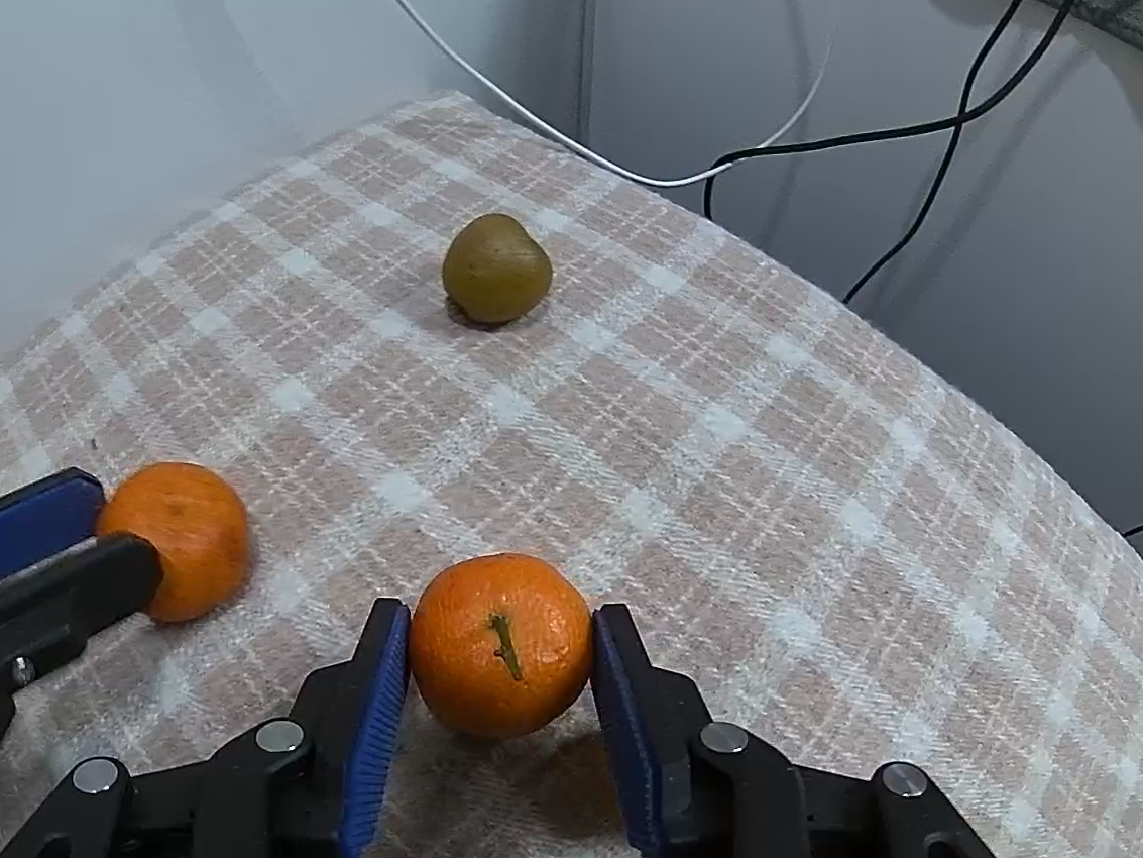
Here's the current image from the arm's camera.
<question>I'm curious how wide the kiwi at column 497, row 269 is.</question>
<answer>3.3 cm or so.</answer>
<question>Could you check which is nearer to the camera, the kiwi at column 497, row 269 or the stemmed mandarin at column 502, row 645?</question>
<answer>Going with the stemmed mandarin.</answer>
